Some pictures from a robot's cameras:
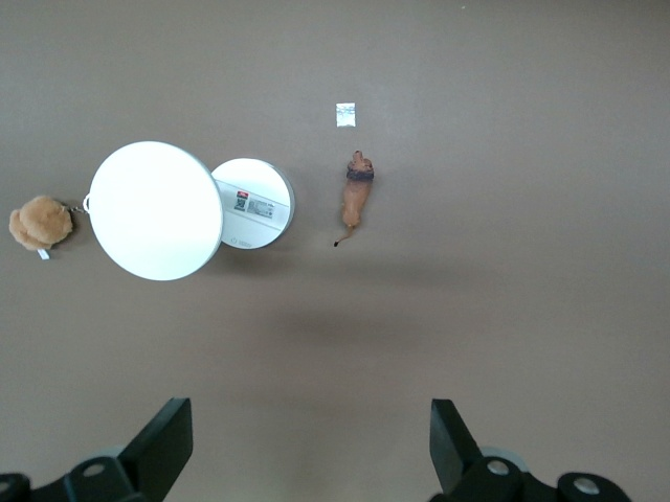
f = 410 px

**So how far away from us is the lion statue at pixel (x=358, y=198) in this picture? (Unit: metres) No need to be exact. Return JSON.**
{"result_m": 0.50}

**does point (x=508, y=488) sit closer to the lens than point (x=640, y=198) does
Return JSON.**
{"result": true}

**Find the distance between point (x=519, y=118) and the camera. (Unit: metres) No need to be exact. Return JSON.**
{"result_m": 0.52}

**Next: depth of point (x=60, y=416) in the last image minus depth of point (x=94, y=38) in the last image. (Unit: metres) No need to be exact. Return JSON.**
{"result_m": 0.12}

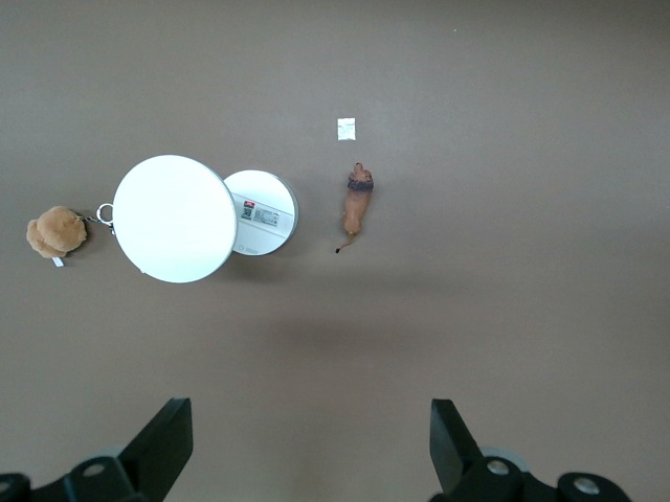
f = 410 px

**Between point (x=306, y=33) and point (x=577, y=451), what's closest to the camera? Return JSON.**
{"result": "point (x=306, y=33)"}

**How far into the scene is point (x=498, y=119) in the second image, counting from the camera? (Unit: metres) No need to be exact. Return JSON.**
{"result_m": 0.56}

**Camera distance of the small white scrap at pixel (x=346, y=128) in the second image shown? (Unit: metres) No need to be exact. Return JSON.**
{"result_m": 0.57}

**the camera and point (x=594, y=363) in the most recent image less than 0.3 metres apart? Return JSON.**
{"result": false}

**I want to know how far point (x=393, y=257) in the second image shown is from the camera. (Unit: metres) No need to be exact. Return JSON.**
{"result_m": 0.60}

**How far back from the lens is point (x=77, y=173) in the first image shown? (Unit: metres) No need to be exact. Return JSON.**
{"result_m": 0.56}

